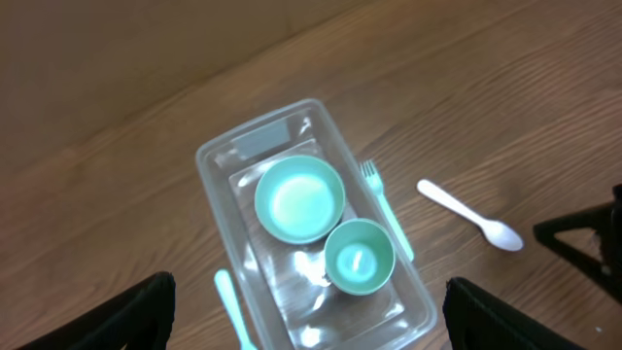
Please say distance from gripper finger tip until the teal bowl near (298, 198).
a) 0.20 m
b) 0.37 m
b
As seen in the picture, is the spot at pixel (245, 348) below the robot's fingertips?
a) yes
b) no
a
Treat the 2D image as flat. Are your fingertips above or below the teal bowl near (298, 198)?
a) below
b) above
a
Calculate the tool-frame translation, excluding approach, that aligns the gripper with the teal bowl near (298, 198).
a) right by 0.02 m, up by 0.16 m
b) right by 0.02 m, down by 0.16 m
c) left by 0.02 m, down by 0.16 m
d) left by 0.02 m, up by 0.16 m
c
